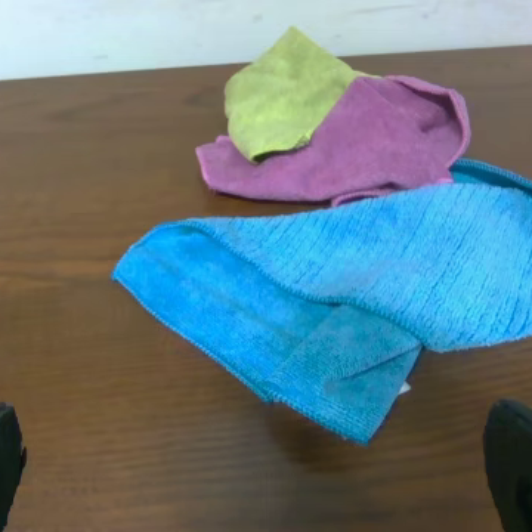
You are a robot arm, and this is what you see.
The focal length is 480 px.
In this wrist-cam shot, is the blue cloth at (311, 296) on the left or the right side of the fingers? Right
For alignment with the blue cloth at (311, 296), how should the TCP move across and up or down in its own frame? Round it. Right: 4 cm, down: 7 cm
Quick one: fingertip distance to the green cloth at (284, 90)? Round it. Approx. 39 cm
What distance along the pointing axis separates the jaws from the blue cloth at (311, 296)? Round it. Approx. 18 cm
